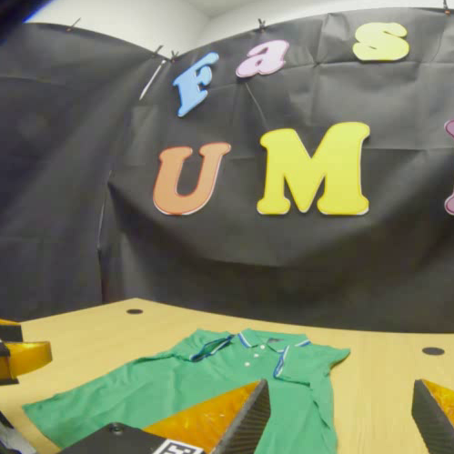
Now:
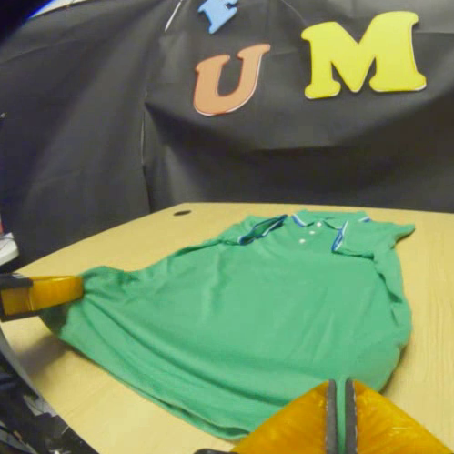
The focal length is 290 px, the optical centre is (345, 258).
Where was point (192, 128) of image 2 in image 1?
[149, 224]
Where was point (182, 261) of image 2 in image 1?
[140, 371]
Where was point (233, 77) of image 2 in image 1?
[193, 176]
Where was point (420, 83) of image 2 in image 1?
[363, 207]
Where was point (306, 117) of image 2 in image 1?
[256, 233]
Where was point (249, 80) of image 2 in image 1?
[207, 182]
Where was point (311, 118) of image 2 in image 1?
[261, 235]
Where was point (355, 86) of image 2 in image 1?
[303, 206]
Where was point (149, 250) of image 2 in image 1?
[106, 348]
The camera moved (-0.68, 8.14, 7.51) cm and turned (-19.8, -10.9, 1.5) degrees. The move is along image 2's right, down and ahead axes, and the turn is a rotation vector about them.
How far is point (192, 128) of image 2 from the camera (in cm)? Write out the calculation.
In image 1: (149, 224)
Lens distortion: too large to triangulate
Depth ≈ 81.2 cm
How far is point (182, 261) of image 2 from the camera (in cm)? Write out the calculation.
In image 1: (140, 371)
Lens distortion: too large to triangulate
Depth ≈ 42.8 cm
